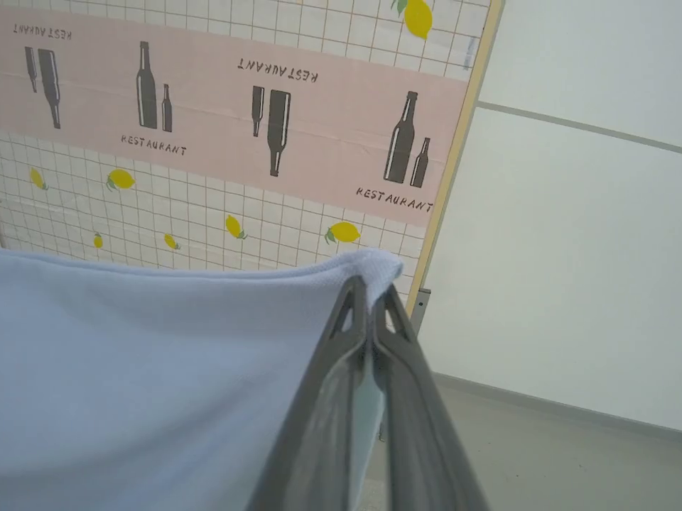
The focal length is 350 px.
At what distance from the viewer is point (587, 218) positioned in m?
0.862

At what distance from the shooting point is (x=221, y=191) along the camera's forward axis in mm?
870

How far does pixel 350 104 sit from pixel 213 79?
31.0 cm

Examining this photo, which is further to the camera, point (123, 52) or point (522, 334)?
point (522, 334)

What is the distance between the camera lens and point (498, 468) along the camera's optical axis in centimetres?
95.6

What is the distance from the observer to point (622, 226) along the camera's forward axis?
0.851 metres

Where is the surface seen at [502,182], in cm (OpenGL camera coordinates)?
(41.4, 18.8, -87.5)

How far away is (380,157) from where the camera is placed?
0.758 metres

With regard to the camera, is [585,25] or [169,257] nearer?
[585,25]

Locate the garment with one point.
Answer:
[116,355]

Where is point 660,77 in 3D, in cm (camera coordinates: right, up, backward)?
(70.4, 39.5, -71.2)

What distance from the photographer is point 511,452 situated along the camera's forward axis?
100.7 centimetres

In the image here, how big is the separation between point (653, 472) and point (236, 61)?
1.607 m

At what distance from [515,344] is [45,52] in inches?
57.84

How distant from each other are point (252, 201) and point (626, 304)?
3.421 feet

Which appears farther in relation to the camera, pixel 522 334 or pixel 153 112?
pixel 522 334

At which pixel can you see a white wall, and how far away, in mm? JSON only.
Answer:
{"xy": [612, 249], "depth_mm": 877}

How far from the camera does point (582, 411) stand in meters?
1.093

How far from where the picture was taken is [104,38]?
78.6 cm
